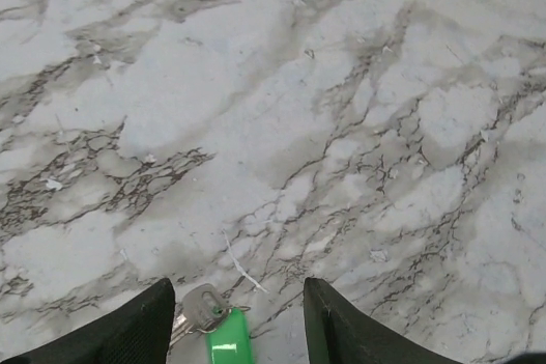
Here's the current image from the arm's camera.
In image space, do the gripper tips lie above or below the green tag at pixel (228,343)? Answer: Above.
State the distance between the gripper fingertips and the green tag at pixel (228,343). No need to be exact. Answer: 7 cm.
